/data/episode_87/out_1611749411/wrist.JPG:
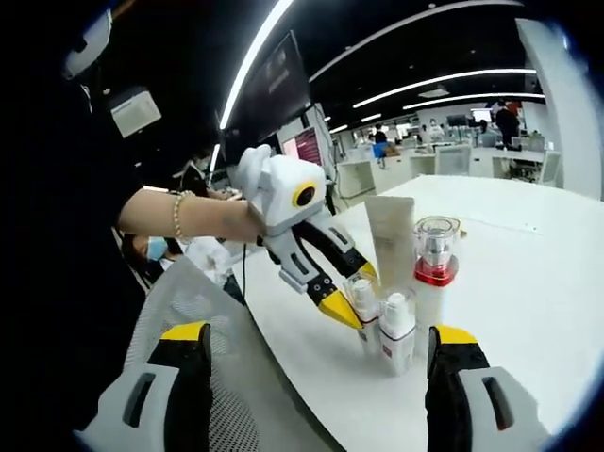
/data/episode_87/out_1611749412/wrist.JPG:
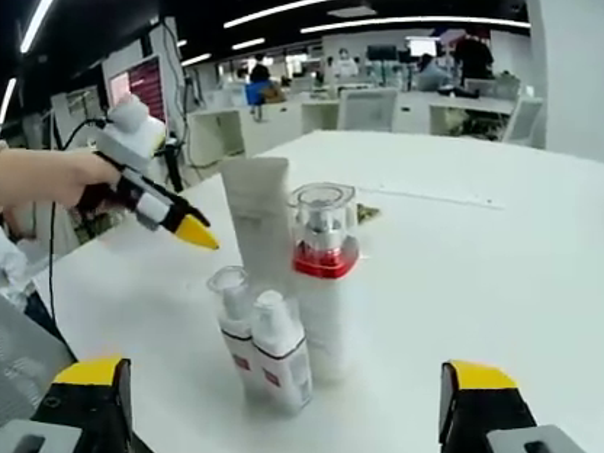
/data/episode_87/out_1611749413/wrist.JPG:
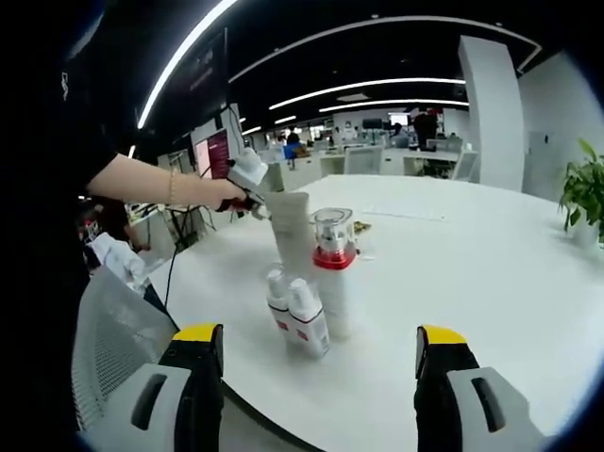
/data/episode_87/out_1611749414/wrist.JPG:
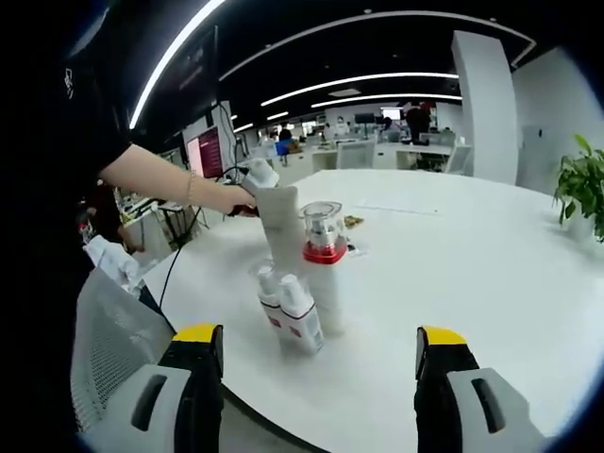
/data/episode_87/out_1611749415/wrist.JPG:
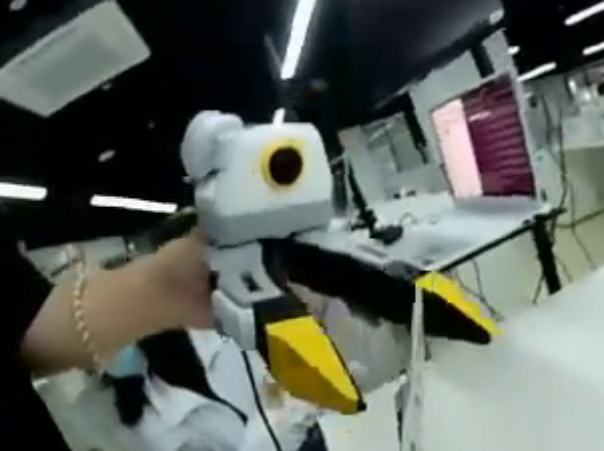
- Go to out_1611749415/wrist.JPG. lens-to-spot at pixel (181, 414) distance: 77.4 centimeters.
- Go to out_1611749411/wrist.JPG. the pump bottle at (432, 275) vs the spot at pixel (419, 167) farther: The spot at pixel (419, 167).
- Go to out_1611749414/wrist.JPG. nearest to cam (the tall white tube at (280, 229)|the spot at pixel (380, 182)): The tall white tube at (280, 229).
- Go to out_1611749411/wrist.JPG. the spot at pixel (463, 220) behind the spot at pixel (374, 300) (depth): 27.6 centimeters.
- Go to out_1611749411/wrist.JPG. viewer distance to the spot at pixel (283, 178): 16.3 centimeters.
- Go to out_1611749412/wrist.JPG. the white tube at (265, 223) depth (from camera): 21.2 centimeters.
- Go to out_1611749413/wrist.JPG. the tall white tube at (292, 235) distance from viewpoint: 21.5 centimeters.
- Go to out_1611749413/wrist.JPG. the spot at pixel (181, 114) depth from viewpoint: 67.8 centimeters.
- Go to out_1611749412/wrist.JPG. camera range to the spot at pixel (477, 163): 73.7 centimeters.
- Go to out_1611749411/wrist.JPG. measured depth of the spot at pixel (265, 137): 97.1 centimeters.
